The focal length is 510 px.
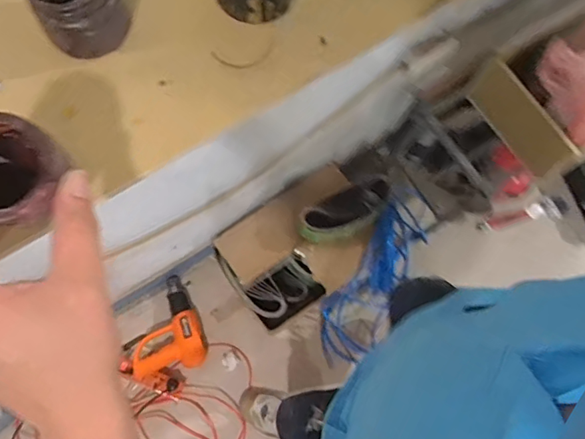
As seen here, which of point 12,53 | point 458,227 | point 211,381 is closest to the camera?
point 12,53

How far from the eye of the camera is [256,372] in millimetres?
1466

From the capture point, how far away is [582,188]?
1601 millimetres

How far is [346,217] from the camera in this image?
1.350 m

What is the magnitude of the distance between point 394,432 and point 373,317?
1.126 metres

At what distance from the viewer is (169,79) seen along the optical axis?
34.4 centimetres

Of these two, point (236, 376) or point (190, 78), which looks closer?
point (190, 78)

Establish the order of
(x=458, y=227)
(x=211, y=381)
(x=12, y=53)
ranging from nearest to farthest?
(x=12, y=53)
(x=211, y=381)
(x=458, y=227)

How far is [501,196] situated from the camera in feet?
5.342

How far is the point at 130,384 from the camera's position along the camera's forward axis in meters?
1.385

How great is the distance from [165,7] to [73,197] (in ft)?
0.556

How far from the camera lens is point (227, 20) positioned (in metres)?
0.355

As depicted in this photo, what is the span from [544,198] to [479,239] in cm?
22.3

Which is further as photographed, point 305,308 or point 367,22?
point 305,308

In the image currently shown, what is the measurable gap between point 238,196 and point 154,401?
0.622 metres

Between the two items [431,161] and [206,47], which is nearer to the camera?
[206,47]

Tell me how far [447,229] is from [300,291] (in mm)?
525

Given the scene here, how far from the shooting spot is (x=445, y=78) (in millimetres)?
1283

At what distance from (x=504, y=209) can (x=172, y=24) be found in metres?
1.501

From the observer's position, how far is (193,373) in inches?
56.37

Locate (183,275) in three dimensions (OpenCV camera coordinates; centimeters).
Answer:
(-33.2, 16.9, 152.6)

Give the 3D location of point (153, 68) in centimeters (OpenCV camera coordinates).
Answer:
(-9.6, -10.4, 34.4)

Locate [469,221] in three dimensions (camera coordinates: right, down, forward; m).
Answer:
(0.552, 0.005, 1.634)
